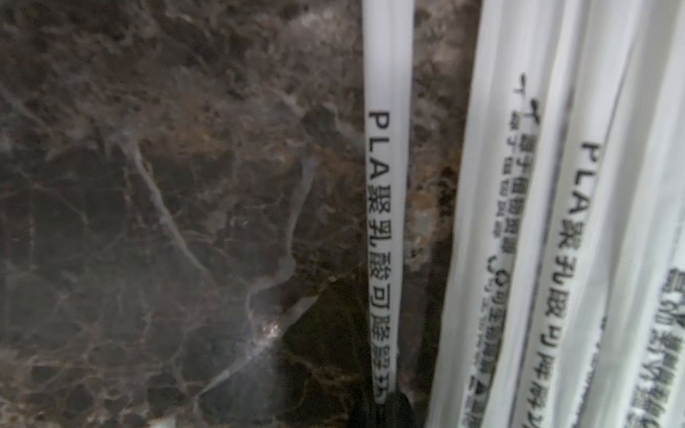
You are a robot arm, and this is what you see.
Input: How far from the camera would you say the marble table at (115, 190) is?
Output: 9 cm from the camera.
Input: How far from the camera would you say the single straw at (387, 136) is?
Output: 8 cm from the camera.
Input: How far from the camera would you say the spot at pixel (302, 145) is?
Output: 8 cm from the camera.
